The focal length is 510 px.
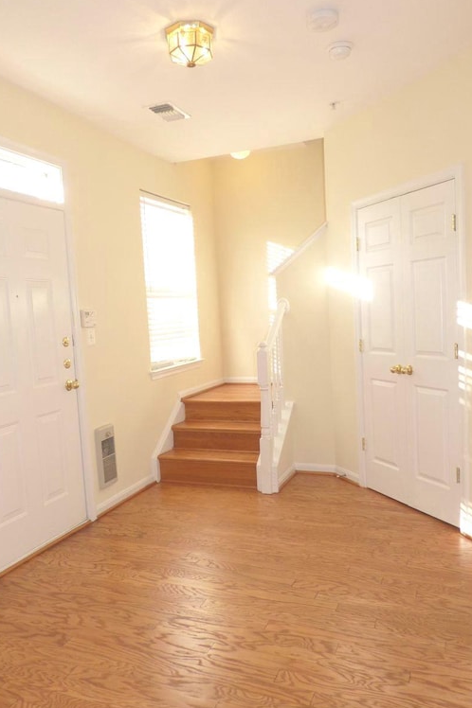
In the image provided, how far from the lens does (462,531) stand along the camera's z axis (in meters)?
3.22

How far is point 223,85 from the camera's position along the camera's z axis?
3.24m

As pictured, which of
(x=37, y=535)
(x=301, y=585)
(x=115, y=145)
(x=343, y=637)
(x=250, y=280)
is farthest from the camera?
(x=250, y=280)

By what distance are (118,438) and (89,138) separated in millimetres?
2291

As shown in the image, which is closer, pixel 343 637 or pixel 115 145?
pixel 343 637

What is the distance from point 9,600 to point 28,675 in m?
0.68

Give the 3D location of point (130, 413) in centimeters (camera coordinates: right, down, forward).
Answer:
(-87, 49, 423)

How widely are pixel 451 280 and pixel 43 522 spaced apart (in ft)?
9.84

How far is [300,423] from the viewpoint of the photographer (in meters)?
4.57

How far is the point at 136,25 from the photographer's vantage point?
99.3 inches

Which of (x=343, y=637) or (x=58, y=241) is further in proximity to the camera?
(x=58, y=241)

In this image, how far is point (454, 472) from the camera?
3283 millimetres

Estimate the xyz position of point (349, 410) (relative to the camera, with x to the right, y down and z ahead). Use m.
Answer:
(0.93, 0.47, 4.24)

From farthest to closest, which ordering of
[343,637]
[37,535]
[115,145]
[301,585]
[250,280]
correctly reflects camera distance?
[250,280] → [115,145] → [37,535] → [301,585] → [343,637]

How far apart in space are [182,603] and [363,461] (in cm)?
203

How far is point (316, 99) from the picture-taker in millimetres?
3567

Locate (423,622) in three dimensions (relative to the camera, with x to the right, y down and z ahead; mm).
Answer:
(849, 1220, 2337)

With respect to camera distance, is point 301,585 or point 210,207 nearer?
point 301,585

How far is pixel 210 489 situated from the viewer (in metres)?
4.32

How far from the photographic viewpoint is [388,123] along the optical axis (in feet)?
11.8

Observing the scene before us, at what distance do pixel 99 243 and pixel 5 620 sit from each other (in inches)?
101

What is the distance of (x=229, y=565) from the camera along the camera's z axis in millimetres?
2968

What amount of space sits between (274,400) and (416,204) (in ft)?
6.11
